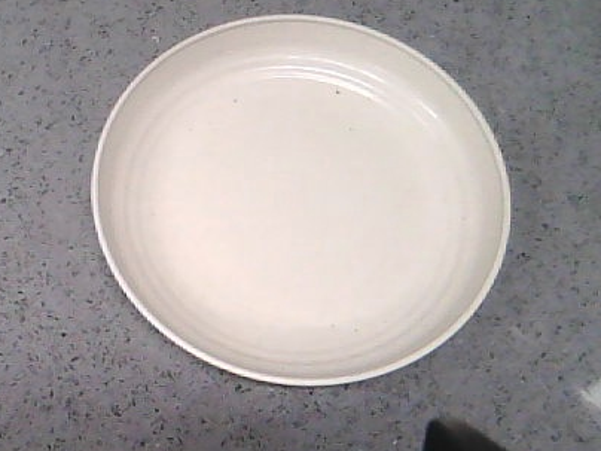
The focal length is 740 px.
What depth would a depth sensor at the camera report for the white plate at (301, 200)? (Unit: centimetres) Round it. That's 37 centimetres.
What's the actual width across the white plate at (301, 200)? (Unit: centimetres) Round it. My estimate is 19 centimetres.
